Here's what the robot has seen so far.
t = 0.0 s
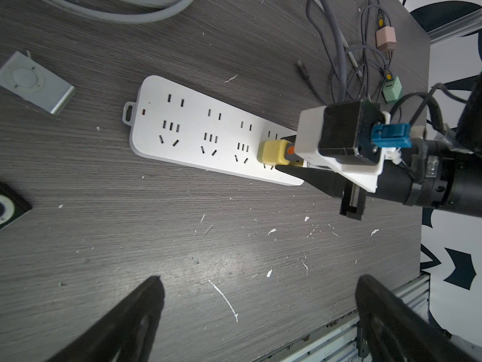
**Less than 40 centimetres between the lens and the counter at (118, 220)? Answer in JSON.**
{"estimate": true}

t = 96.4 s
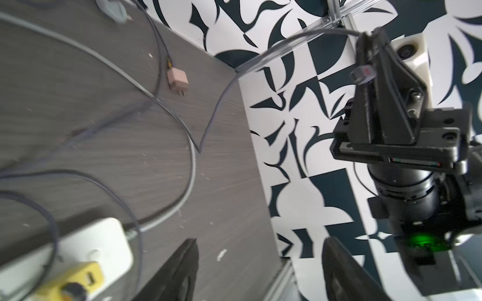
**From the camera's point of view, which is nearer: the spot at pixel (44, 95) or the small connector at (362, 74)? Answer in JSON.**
{"estimate": "small connector at (362, 74)"}

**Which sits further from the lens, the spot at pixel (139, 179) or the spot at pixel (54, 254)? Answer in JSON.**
{"estimate": "spot at pixel (139, 179)"}

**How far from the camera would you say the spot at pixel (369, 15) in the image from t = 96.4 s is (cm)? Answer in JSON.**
{"estimate_cm": 59.5}

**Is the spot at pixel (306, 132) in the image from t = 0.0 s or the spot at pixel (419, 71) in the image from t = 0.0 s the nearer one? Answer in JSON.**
{"estimate": "spot at pixel (306, 132) in the image from t = 0.0 s"}

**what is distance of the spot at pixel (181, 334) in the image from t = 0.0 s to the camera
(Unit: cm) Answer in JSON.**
{"estimate_cm": 25.0}

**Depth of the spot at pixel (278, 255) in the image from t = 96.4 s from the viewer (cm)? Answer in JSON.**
{"estimate_cm": 71.2}

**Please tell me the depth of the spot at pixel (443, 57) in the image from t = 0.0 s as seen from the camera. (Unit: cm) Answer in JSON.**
{"estimate_cm": 59.8}

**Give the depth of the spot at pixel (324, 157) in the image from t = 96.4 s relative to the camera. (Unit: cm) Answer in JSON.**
{"estimate_cm": 68.0}

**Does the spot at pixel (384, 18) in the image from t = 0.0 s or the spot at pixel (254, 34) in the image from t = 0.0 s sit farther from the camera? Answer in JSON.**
{"estimate": "spot at pixel (384, 18) in the image from t = 0.0 s"}

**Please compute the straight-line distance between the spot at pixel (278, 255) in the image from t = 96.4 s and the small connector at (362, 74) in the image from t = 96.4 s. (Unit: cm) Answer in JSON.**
{"estimate_cm": 70.9}

